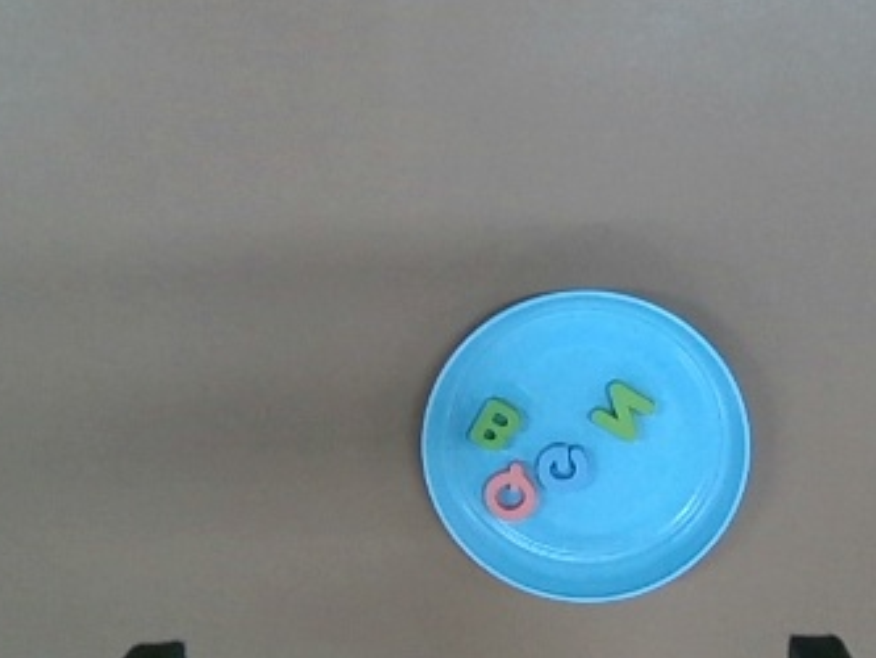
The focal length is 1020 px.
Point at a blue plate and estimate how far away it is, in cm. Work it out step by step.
Location: (635, 527)
Edges: (422, 446), (751, 446)
Apparent size = 751 - 422 = 329 px
Real size ≈ 19.9 cm
Distance = focal length · real size / apparent size = 1020 · 19.9 / 329 = 61.7 cm
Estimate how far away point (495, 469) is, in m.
0.638
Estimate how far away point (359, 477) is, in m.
0.649
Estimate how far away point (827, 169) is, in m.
0.604
